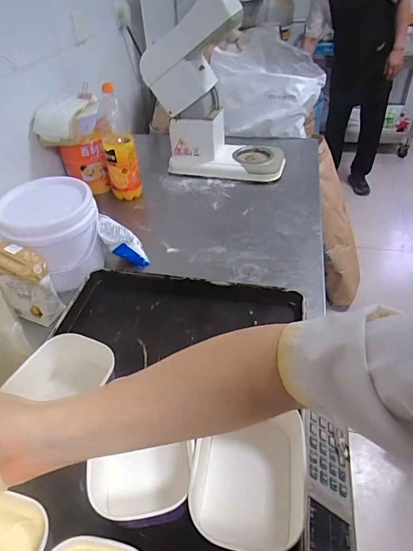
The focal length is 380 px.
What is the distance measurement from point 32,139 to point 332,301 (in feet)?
4.711

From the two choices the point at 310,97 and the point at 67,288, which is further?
the point at 310,97

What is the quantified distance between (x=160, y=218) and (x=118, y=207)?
0.145 m

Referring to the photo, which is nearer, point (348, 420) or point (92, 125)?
point (348, 420)

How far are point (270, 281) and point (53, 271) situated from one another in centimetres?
50.0

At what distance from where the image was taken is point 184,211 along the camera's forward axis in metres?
1.175

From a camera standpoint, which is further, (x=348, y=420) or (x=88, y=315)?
(x=88, y=315)

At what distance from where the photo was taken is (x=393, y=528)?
3.731 ft

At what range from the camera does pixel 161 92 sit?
1138mm

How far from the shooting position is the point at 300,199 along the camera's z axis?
116.8 centimetres

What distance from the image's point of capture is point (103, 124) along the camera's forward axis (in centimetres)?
112.1

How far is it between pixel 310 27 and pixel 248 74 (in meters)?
0.907

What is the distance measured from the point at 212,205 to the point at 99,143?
0.390m

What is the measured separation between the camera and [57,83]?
45.10 inches

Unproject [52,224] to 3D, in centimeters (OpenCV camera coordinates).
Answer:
(-32.6, -10.8, 80.7)

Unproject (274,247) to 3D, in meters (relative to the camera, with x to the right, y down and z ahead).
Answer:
(0.177, -0.074, 0.995)

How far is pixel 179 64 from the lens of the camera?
1037 millimetres

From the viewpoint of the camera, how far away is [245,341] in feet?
1.111

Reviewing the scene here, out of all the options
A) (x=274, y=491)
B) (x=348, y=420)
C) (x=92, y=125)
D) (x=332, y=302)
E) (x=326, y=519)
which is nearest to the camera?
(x=348, y=420)

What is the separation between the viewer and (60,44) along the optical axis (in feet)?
4.401

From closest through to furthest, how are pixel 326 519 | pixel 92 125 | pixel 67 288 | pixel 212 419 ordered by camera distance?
pixel 212 419 → pixel 326 519 → pixel 67 288 → pixel 92 125

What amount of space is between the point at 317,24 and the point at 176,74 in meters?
1.397

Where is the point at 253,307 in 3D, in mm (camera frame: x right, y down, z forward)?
(80, 55, 646)
